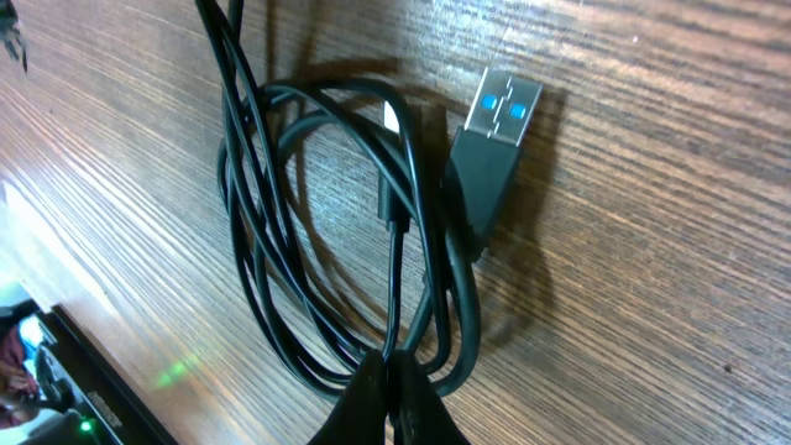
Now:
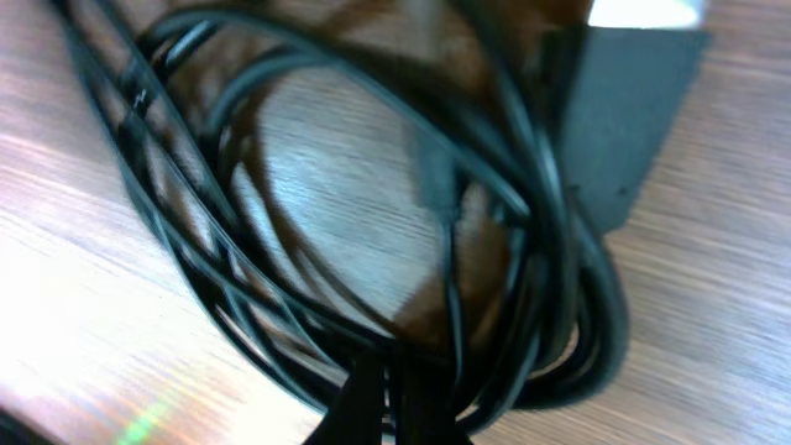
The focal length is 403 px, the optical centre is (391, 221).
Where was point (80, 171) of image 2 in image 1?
[195, 166]
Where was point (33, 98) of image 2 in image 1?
[178, 112]
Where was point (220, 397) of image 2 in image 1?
[253, 352]
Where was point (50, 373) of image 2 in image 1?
[125, 306]
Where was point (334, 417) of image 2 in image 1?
on the gripper
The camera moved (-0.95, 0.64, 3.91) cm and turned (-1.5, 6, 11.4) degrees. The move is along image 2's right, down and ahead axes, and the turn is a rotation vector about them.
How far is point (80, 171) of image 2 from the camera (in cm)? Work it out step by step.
In image 1: (195, 166)
Lens distortion: small
Without the rotation = (195, 166) rotated by (1.5, -6, -11.4) degrees = (131, 198)
Disparity in x = 131 − 80 = 51 px
Pixels from centre = 131 − 391 = -260 px
Depth = (focal length × move right − pixels from centre × move ahead) ÷ disparity = (403 × (-0.95) − (-260) × 3.91) ÷ 51 = (-382.85 − (-1016.6)) ÷ 51 = 633.75 ÷ 51 = 12.4 cm
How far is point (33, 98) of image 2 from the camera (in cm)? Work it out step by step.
In image 1: (178, 112)
Lens distortion: small
Without the rotation = (178, 112) rotated by (1.5, -6, -11.4) degrees = (99, 145)
Disparity in x = 99 − 33 = 66 px
Pixels from centre = 99 − 391 = -292 px
Depth = (focal length × move right − pixels from centre × move ahead) ÷ disparity = (403 × (-0.95) − (-292) × 3.91) ÷ 66 = (-382.85 − (-1141.72)) ÷ 66 = 758.87 ÷ 66 = 11.5 cm
